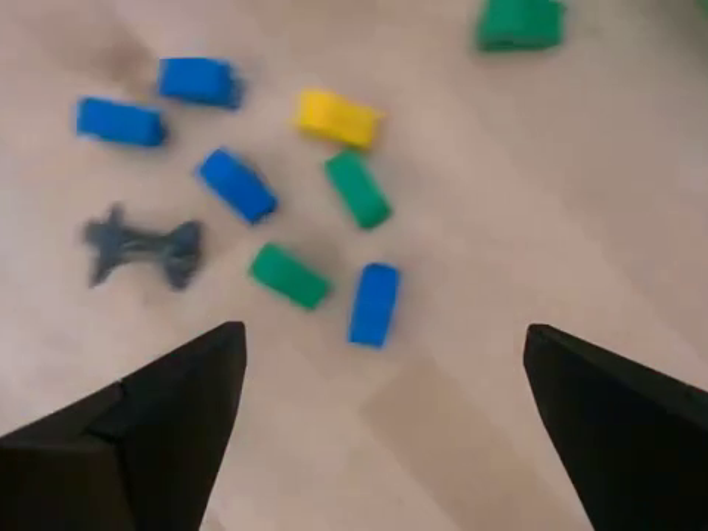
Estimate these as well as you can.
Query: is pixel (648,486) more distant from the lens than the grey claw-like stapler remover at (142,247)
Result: no
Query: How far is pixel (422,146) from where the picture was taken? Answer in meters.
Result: The camera is 0.236 meters from pixel (422,146).
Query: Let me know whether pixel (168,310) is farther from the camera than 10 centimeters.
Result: yes
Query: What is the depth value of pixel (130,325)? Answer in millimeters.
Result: Maybe 250 millimeters.
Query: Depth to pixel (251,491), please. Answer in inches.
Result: The depth is 9.7 inches.
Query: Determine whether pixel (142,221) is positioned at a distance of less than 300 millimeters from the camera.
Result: yes
